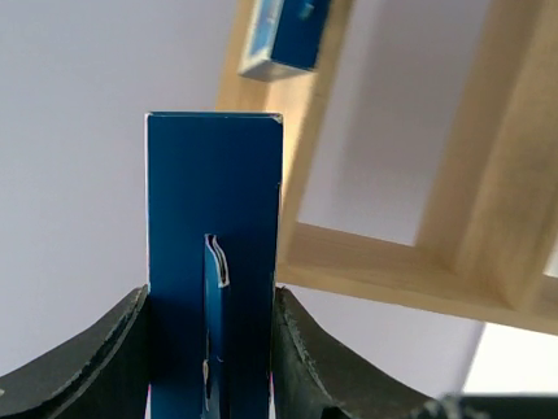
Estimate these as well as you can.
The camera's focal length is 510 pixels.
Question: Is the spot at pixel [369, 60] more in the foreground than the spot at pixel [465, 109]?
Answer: no

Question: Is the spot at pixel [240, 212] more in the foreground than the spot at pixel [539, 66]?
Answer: yes

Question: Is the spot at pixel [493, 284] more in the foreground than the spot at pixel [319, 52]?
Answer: no

